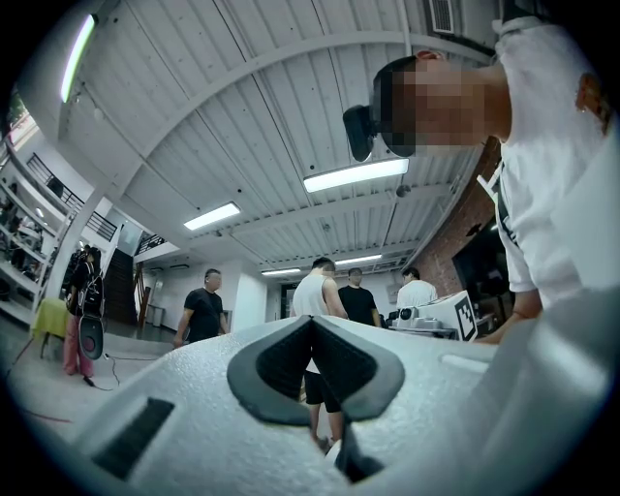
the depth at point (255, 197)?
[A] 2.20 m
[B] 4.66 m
[A] 2.20 m
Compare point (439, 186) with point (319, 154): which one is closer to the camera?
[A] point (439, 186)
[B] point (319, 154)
[B] point (319, 154)
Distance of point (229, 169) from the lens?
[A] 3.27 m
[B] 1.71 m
[B] 1.71 m
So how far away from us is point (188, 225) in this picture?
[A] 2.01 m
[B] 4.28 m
[A] 2.01 m
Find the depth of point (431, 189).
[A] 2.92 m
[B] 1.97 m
[B] 1.97 m
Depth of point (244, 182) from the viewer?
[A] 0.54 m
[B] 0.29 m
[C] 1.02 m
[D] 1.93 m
[D] 1.93 m
